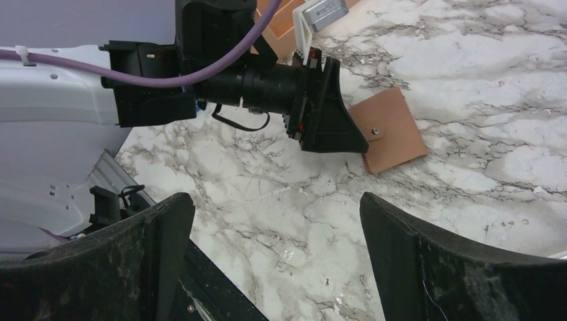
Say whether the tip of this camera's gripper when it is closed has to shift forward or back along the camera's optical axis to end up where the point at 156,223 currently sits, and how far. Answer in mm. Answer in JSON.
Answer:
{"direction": "back", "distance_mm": 41}

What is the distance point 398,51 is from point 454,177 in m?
0.203

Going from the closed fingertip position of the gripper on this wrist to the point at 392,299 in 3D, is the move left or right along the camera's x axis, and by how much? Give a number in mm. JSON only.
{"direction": "right", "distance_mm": 44}

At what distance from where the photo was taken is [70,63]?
0.816 feet

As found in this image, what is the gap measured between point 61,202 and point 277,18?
0.428m

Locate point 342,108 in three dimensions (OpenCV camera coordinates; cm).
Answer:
(6.2, -5.9, 31.4)

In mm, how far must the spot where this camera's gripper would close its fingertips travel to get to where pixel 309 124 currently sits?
171

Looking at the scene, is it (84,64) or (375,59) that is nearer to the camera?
(84,64)

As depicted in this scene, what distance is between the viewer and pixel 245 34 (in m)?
0.263

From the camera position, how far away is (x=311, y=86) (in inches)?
11.88

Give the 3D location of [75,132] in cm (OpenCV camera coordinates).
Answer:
(-48.8, -6.9, 67.0)

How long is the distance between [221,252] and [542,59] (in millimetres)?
503

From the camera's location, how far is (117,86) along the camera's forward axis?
26.0cm

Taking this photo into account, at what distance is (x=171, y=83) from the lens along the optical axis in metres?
0.267

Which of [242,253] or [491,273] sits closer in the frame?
[491,273]

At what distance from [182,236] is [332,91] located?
0.729ft

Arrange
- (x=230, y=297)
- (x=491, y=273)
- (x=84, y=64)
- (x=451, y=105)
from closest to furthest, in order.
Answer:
(x=491, y=273), (x=84, y=64), (x=451, y=105), (x=230, y=297)

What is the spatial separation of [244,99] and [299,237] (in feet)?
0.695

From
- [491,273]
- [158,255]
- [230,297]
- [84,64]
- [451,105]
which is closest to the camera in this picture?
[491,273]

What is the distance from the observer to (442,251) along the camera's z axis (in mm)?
73

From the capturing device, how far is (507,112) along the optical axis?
337 mm

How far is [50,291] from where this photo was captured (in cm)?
6.0

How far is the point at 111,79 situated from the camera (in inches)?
10.19

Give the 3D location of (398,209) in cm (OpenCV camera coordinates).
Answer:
(4.4, 1.8, 11.2)

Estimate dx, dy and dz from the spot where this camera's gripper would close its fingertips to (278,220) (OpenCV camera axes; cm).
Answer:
(-0.5, 6.9, 28.9)

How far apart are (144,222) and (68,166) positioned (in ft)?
2.443
